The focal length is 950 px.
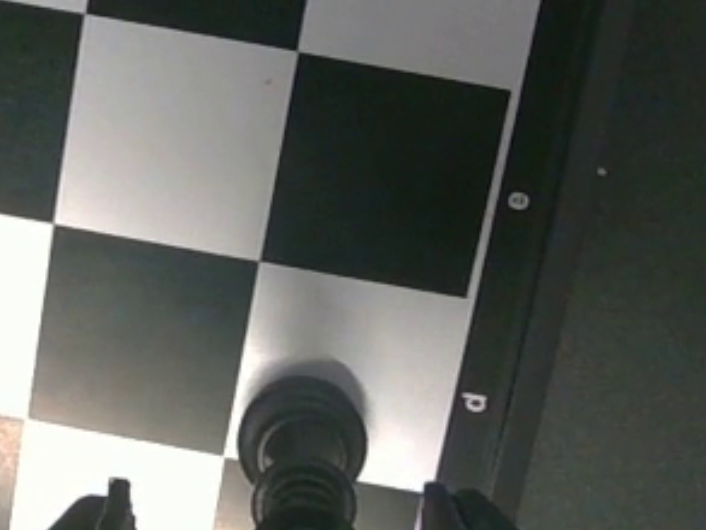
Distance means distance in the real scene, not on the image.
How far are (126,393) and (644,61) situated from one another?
0.098 m

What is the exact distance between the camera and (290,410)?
0.459ft

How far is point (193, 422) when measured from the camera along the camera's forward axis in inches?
5.73

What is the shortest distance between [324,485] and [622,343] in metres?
0.067

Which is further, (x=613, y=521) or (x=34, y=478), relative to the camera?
(x=613, y=521)

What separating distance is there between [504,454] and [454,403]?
11 mm

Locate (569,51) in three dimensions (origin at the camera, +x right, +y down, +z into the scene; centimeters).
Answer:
(3.1, -3.1, 13.8)

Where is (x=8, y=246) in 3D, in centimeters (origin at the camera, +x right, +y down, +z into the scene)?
(-5.2, -0.3, 13.8)

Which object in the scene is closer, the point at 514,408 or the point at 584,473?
the point at 514,408

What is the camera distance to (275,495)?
0.119 m

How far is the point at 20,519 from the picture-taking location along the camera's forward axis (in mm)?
147

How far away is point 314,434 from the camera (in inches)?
5.39

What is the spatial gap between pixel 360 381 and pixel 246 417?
0.018 m

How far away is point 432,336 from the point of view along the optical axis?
0.145 m

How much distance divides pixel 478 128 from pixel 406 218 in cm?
1.7

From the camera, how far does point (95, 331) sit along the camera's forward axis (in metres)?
0.142

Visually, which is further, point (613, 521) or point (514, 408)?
point (613, 521)

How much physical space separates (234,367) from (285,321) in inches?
0.42

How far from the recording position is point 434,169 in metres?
0.140

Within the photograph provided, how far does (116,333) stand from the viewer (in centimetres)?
14.2

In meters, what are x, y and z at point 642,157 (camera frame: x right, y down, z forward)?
(0.047, -0.018, 0.158)
